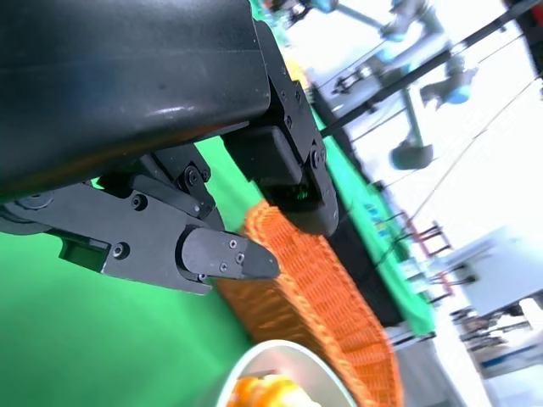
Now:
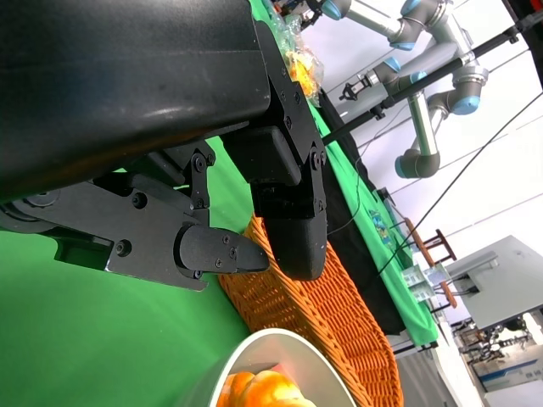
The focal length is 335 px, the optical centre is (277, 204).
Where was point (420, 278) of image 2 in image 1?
[418, 269]
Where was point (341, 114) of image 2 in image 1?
[334, 109]
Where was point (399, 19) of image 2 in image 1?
[390, 11]
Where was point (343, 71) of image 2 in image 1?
[334, 65]
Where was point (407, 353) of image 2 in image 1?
[407, 344]
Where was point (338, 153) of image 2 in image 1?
[332, 147]
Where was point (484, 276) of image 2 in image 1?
[481, 265]
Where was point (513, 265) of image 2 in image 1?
[509, 253]
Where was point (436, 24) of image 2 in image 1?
[425, 15]
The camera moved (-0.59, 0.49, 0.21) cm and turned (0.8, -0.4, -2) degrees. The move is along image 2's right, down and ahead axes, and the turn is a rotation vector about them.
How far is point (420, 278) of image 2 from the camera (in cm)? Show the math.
In image 1: (418, 269)
Lens distortion: small
Without the rotation = (418, 269) rotated by (-0.8, 0.4, 2) degrees = (419, 279)
Disparity in x = 419 − 420 = -1 px, too small to triangulate
Depth by eye ≈ 99.8 cm
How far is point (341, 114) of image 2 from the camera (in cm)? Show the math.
In image 1: (334, 109)
Lens distortion: small
Without the rotation = (334, 109) rotated by (-0.8, 0.4, 2) degrees = (339, 116)
Disparity in x = 339 − 341 = -2 px, too small to triangulate
Depth by eye ≈ 162.3 cm
